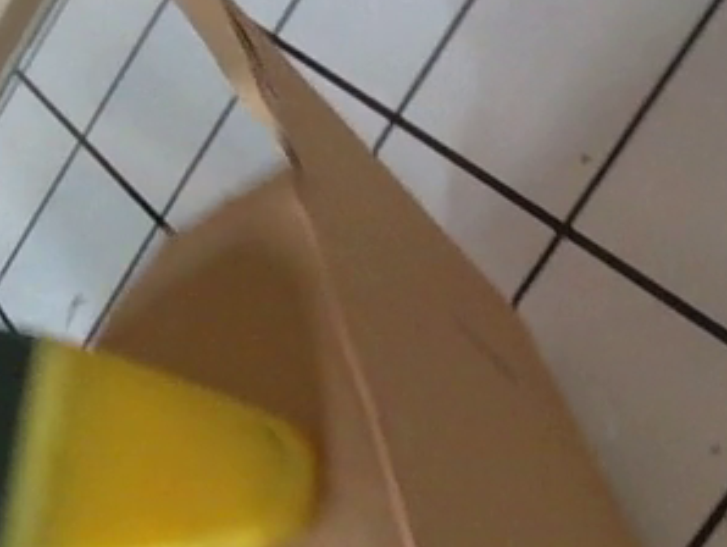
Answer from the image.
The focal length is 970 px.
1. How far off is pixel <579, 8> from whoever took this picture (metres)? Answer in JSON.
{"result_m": 0.344}
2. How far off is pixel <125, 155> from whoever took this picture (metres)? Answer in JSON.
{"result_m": 0.510}
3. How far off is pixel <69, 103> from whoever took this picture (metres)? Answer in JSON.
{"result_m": 0.563}
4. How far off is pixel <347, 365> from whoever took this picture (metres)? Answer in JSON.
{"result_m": 0.135}
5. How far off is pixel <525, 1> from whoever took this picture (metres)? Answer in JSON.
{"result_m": 0.362}
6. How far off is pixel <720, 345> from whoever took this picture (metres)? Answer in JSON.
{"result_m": 0.269}
